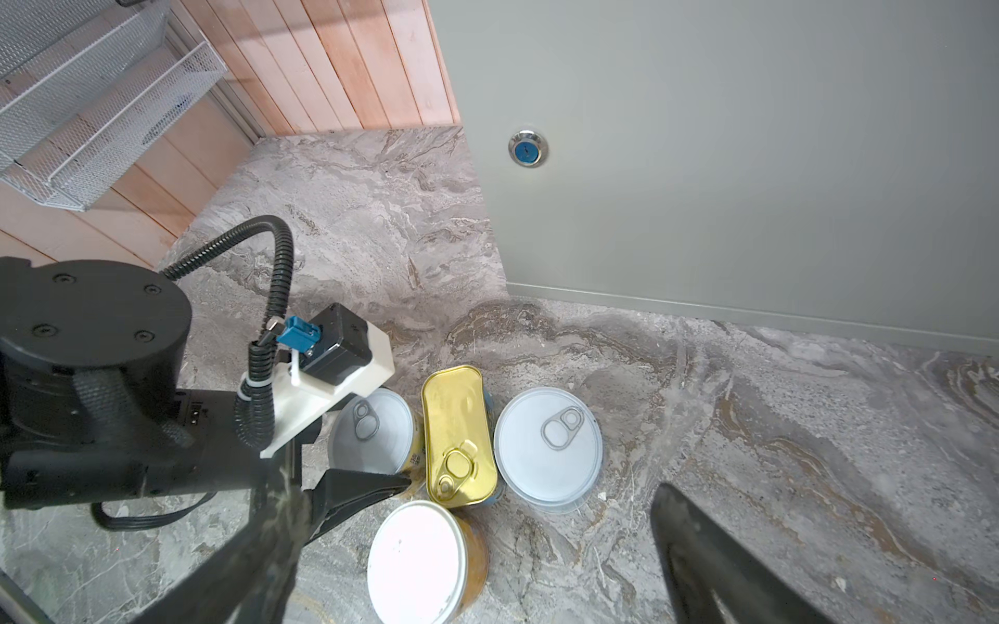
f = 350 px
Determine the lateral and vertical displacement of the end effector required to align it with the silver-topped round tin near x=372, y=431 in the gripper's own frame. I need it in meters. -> left 0.081 / down 0.126
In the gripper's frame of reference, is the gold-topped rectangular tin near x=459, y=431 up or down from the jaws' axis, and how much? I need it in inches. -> down 4.8
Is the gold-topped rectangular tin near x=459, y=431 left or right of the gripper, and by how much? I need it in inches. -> left 0.4
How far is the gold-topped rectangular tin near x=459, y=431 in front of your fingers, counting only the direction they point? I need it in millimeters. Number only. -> 144
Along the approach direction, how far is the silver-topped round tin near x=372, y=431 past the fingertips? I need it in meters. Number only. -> 0.150
